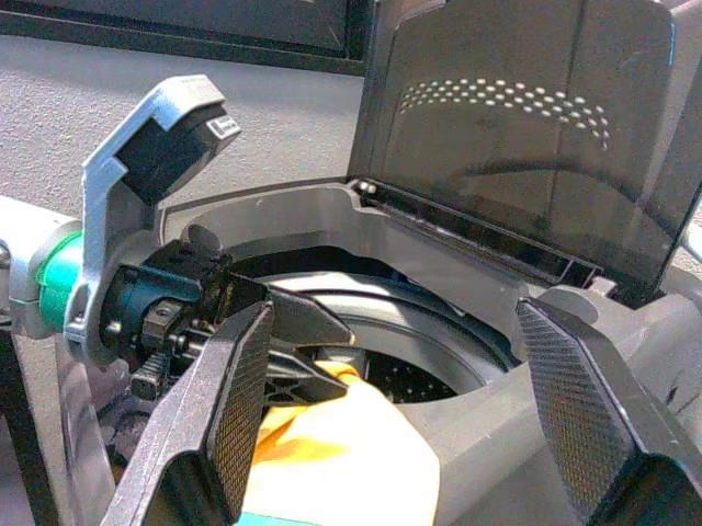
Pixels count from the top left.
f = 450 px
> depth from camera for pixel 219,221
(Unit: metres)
0.555
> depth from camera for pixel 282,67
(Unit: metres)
0.707
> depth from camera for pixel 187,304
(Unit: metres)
0.180
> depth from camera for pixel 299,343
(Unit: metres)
0.223
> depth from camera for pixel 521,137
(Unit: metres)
0.447
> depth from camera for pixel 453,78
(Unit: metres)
0.511
